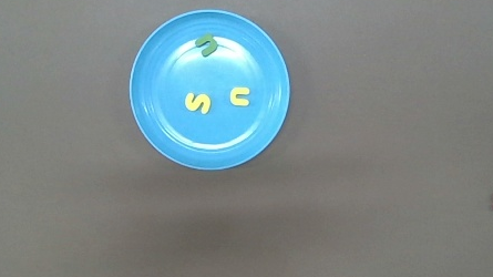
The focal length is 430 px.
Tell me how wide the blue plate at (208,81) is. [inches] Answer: 7.8
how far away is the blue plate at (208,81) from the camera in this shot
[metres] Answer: 0.547
